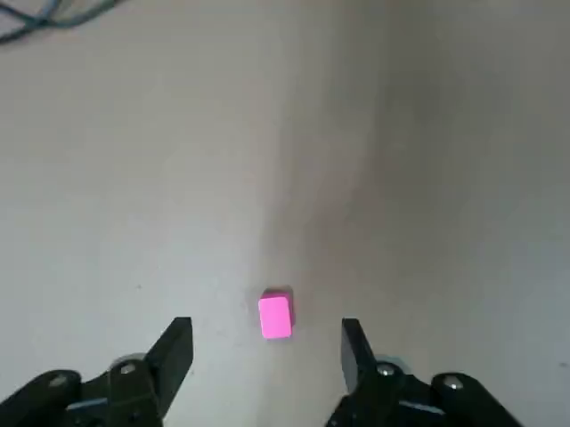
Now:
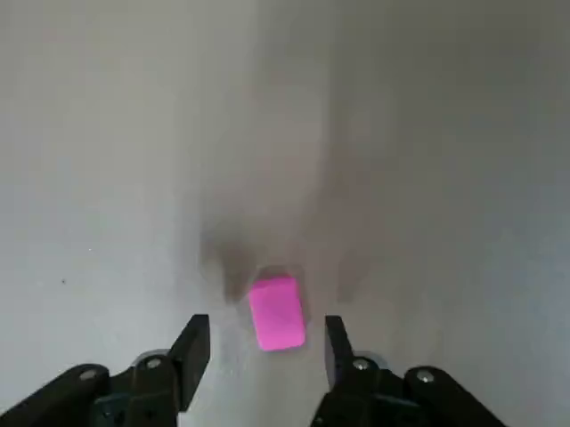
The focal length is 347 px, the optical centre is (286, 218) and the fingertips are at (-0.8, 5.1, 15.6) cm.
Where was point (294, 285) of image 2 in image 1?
[287, 297]
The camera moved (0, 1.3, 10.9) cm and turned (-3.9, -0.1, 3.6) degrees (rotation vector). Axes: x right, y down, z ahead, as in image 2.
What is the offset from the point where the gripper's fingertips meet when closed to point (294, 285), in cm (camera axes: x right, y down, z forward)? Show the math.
Match in image 1: (287, 297)
Lens distortion: small, but the point shifts too little to triangulate reliably
Depth ≈ 16.7 cm
Right of the camera = (x − centre x) × depth ÷ focal length = (294 − 286) × 16.7 ÷ 347 = 0.4 cm
Down from the camera = (y − centre y) × depth ÷ focal length = (285 − 218) × 16.7 ÷ 347 = 3.2 cm
Offset = (right, down, depth) − fingertips = (0.4, 3.2, 16.7) − (-0.8, 5.1, 15.6) = (1.2, -1.9, 1.1) cm
Between the fingers? maybe
